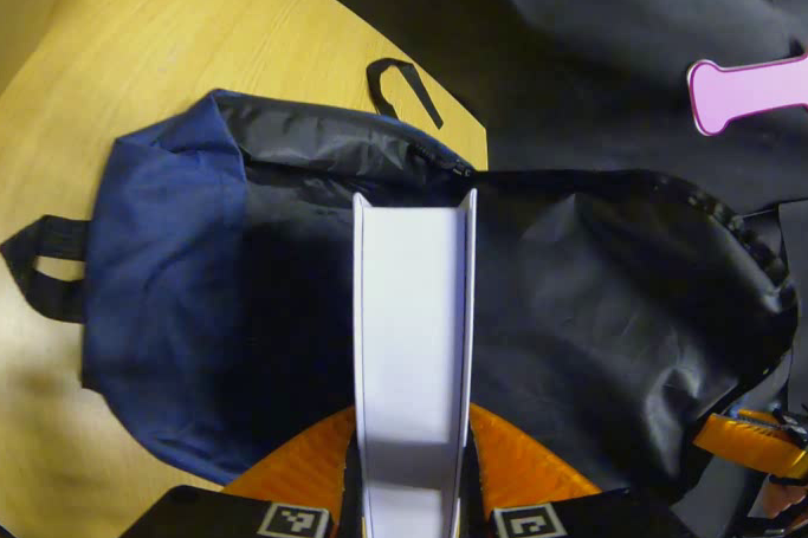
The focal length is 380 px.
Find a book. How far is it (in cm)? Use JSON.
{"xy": [413, 345], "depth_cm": 11.4}
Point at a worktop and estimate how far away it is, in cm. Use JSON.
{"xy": [174, 26], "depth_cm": 20.0}
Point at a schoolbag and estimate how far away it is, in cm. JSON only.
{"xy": [186, 285], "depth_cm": 20.3}
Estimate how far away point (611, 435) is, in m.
0.148
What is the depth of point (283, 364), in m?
0.231
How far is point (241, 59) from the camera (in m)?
0.260
